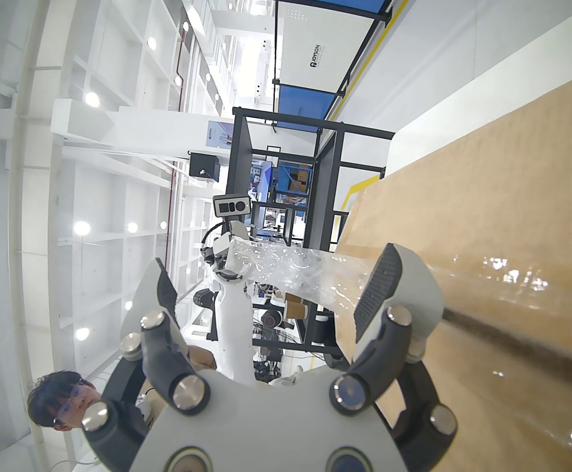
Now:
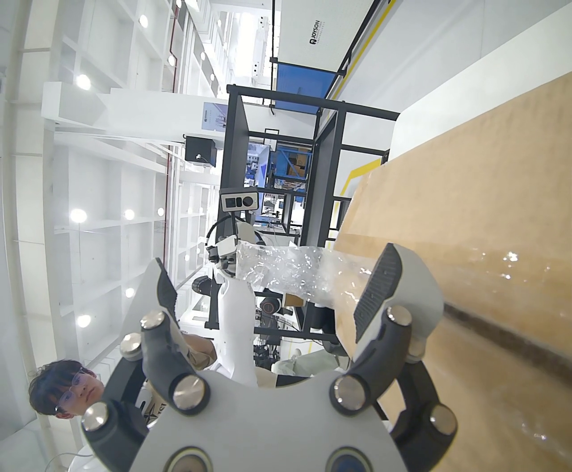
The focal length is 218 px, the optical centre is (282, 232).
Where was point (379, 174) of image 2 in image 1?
[377, 188]
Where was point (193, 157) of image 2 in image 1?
[197, 172]
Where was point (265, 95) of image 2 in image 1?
[268, 117]
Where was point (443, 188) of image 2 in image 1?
[427, 202]
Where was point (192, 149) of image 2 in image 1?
[196, 164]
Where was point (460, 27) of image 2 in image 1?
[453, 50]
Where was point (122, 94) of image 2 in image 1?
[130, 112]
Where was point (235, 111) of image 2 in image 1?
[240, 131]
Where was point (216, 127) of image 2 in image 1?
[219, 144]
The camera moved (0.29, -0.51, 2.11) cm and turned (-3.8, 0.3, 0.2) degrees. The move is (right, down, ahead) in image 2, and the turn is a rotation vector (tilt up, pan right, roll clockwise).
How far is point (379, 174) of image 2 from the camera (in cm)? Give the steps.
In image 1: (377, 188)
Lens distortion: small
Without the rotation = (377, 188) rotated by (3.8, -0.3, -0.2) degrees = (377, 173)
Parallax in x = 377 - 379 = -2 px, too small to triangulate
Estimated depth ~ 25.0 cm
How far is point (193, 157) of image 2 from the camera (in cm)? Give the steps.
In image 1: (197, 172)
Lens distortion: small
Without the rotation = (197, 172) rotated by (3.8, -0.3, -0.2) degrees = (194, 156)
Parallax in x = 194 - 193 = 1 px, too small to triangulate
Estimated depth ~ 326.8 cm
